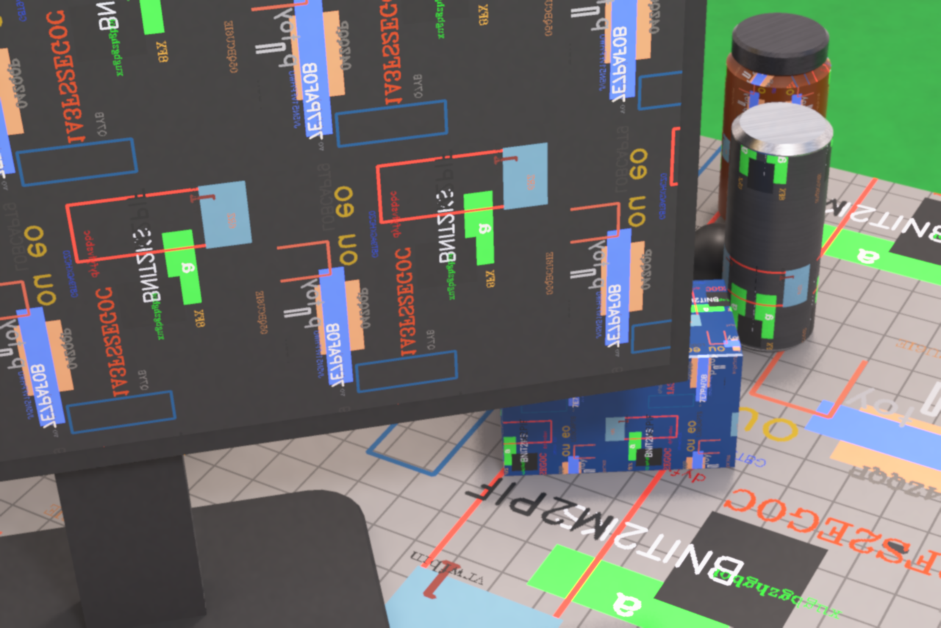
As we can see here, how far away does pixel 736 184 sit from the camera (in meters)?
0.974

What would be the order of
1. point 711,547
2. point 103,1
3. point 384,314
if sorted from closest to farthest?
point 103,1 < point 384,314 < point 711,547

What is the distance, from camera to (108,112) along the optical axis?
2.253 feet

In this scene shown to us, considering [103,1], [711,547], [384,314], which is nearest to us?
[103,1]

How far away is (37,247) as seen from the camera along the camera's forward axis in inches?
28.09

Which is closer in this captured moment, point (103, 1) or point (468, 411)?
point (103, 1)

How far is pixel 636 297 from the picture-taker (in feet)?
2.576

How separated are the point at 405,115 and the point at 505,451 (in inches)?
10.58

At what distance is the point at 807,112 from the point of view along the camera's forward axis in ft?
3.191

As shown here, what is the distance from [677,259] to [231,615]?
0.881 feet

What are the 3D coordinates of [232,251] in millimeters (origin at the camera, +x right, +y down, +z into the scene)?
(-95, -25, 732)

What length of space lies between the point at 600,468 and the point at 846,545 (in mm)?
130

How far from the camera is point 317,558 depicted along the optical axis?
883 millimetres

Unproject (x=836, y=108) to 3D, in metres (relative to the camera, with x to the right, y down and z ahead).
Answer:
(0.528, -0.296, 2.640)

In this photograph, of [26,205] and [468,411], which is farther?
[468,411]

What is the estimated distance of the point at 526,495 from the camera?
0.931m

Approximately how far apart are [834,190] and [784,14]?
134 mm

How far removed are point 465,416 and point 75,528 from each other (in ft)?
0.818

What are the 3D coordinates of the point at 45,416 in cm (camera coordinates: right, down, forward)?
(-17.6, 4.3, 76.0)

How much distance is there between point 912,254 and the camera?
1.100m

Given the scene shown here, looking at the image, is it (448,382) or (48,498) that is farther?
(48,498)

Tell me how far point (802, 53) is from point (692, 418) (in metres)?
0.248

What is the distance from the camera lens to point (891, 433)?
0.963m
